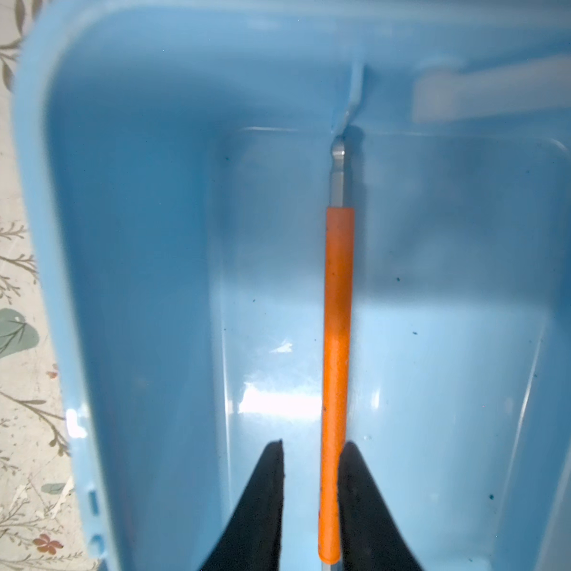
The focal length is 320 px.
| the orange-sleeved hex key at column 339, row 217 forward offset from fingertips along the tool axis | 51 millimeters |
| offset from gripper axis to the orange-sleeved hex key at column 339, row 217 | right 11 millimeters, then up 54 millimeters |
